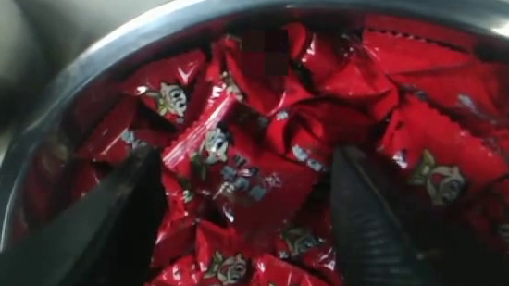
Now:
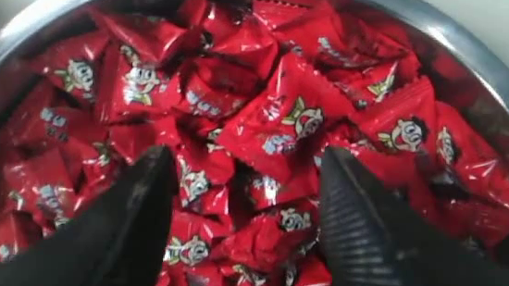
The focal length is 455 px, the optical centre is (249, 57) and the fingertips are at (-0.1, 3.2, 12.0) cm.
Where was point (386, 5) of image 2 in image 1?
out of view
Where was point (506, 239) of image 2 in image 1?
out of view
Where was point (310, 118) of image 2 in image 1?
[445, 178]
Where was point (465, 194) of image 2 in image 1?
out of view
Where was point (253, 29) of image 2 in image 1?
[363, 66]
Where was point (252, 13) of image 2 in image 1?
[361, 43]
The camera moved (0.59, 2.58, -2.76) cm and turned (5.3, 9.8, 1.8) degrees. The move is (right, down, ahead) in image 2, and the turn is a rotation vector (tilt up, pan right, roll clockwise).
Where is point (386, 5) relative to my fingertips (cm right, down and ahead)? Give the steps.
Same point in image 1: out of view, so can't triangulate
Depth by eye ≈ 13.3 cm
Right of the camera = (x - centre x) · depth / focal length = (386 - 249) · 13.3 / 455 = 4.0 cm
Down from the camera = (y - centre y) · depth / focal length = (5 - 57) · 13.3 / 455 = -1.5 cm
From the fingertips = (right, down, depth) - fingertips = (4.0, -1.5, 13.3) - (-0.1, 3.2, 12.0) = (4.1, -4.7, 1.3) cm
Between the fingers? no
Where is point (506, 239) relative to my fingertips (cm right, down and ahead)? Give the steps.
Same point in image 1: out of view, so can't triangulate
Depth by eye ≈ 15.2 cm
Right of the camera = (x - centre x) · depth / focal length = (506 - 249) · 15.2 / 455 = 8.6 cm
Down from the camera = (y - centre y) · depth / focal length = (239 - 57) · 15.2 / 455 = 6.1 cm
From the fingertips = (right, down, depth) - fingertips = (8.6, 6.1, 15.2) - (-0.1, 3.2, 12.0) = (8.7, 2.9, 3.2) cm
Between the fingers? no
